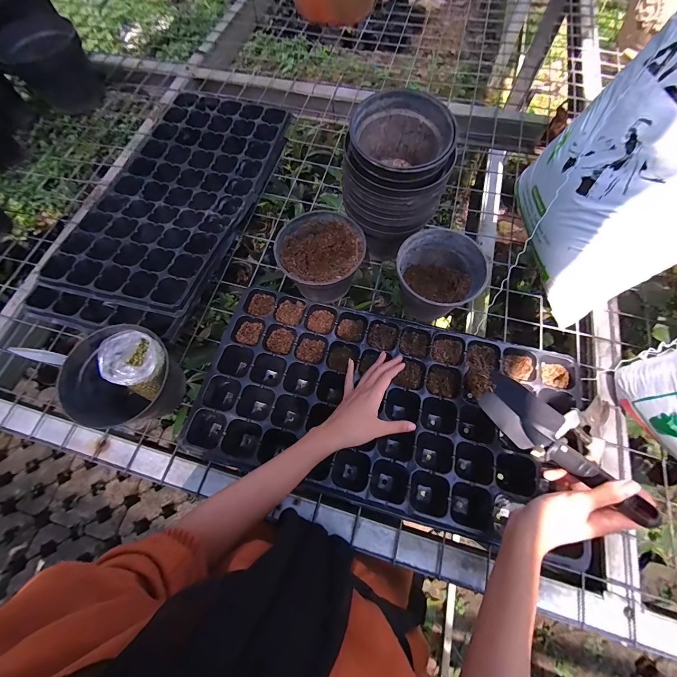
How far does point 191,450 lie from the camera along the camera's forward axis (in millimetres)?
421

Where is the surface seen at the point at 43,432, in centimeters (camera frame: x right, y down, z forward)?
(-43.9, 13.9, 45.7)

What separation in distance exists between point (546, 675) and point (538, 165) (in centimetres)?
151.4

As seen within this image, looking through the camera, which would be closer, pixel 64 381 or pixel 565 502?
pixel 565 502

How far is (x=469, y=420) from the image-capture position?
0.46 metres

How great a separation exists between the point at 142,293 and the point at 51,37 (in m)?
0.83

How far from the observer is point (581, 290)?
47.3 centimetres

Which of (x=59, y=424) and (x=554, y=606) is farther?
(x=59, y=424)

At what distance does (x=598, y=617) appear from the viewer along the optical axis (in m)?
0.35

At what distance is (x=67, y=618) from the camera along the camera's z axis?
19.4 cm

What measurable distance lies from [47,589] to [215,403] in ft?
0.89

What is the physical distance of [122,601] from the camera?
0.720 ft

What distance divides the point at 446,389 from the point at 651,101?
41.2 cm

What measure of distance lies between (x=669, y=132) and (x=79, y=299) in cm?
79.6

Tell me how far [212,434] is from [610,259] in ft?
2.06

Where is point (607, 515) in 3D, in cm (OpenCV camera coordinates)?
(25.6, 16.9, 29.4)

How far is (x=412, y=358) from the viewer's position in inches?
18.86

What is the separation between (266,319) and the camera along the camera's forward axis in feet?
1.63

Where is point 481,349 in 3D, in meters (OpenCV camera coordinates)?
(0.223, 0.018, 0.482)

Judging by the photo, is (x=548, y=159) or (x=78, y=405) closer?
(x=78, y=405)

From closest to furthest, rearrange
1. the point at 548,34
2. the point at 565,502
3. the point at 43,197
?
1. the point at 565,502
2. the point at 548,34
3. the point at 43,197

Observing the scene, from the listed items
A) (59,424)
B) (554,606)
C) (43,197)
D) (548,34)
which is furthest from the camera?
(43,197)

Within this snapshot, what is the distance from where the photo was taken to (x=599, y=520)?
29.2 cm
